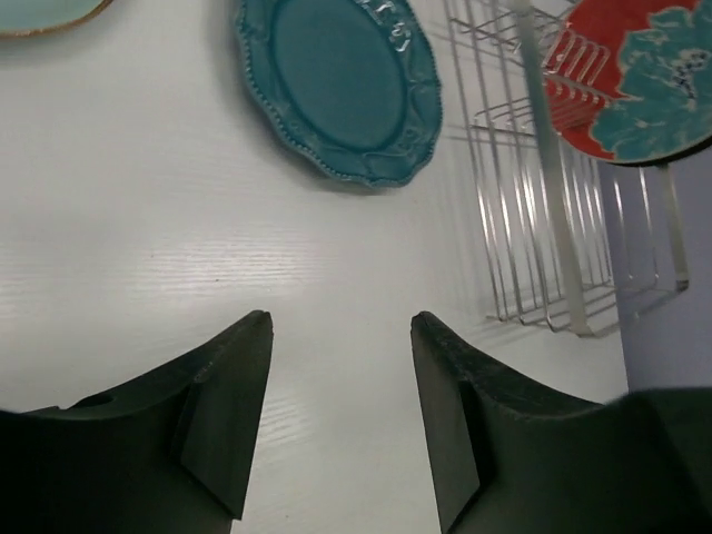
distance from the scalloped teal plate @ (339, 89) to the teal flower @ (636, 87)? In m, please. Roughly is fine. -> 0.38
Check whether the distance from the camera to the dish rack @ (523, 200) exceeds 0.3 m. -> Yes
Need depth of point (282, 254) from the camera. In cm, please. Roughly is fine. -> 30
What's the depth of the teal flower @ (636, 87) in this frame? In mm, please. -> 496
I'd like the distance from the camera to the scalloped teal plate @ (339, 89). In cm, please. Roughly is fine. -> 34
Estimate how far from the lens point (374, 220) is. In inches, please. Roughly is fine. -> 14
